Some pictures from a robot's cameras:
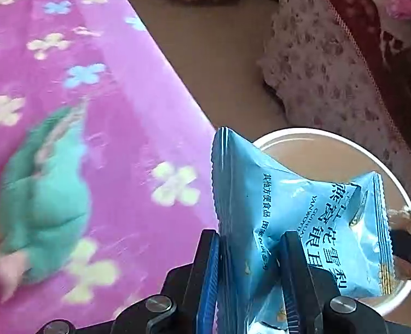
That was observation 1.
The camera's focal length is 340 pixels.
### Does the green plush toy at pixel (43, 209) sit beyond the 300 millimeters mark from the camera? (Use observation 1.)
no

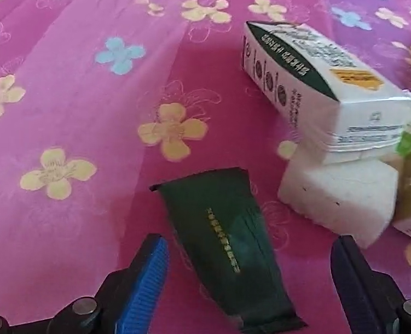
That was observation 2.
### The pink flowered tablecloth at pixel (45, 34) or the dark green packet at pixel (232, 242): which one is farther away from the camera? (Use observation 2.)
the pink flowered tablecloth

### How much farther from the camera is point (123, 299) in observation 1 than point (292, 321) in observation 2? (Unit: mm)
62 millimeters

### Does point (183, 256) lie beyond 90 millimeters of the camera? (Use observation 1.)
yes

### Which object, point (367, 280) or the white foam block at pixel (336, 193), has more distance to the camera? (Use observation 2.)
the white foam block at pixel (336, 193)

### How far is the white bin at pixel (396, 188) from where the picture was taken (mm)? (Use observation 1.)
approximately 418 millimeters

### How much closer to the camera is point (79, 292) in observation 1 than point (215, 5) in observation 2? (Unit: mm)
89 millimeters

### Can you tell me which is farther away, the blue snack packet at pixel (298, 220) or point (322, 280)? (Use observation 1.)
the blue snack packet at pixel (298, 220)

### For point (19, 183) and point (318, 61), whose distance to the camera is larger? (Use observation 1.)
point (318, 61)

